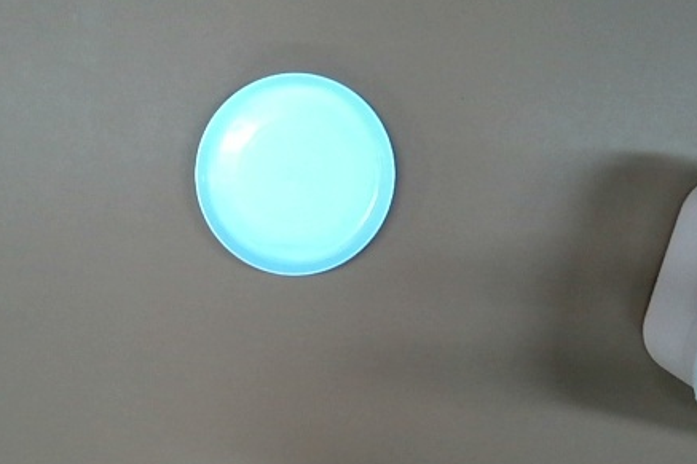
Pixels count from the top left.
true width of the light blue plate @ (x=295, y=176): 18.6 centimetres
